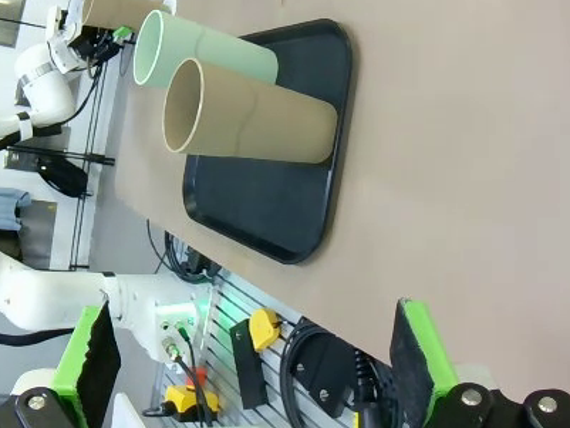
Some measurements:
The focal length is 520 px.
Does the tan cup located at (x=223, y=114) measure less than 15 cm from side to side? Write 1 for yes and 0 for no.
1
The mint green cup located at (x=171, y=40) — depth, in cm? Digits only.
52.8
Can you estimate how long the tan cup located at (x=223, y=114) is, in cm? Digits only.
16.9
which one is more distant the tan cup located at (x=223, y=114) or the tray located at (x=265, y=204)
tray
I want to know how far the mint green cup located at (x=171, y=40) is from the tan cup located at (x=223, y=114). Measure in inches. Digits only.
5.8
